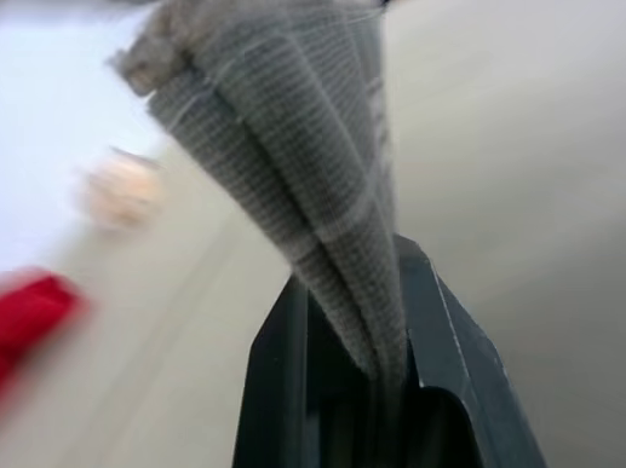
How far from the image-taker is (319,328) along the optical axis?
6.4 centimetres

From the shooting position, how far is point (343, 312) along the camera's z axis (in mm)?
61

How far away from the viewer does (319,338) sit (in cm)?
6.3

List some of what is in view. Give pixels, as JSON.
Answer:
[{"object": "woven grey fabric", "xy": [286, 151]}]

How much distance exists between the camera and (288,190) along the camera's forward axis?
0.06 metres

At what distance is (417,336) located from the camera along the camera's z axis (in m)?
0.06

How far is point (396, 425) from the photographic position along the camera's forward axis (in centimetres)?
6.3

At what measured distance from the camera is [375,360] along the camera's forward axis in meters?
0.06

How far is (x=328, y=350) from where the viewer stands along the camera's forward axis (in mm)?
62
